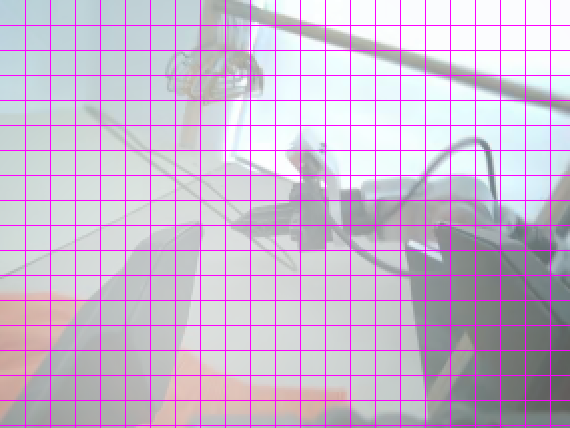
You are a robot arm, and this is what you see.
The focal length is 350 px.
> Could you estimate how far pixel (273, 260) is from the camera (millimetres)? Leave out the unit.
477
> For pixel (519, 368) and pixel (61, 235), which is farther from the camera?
pixel (61, 235)
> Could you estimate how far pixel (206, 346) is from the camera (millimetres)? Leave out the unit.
319
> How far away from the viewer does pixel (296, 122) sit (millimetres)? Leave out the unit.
917
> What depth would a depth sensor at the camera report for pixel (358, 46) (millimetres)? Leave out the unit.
716
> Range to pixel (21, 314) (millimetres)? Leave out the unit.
270
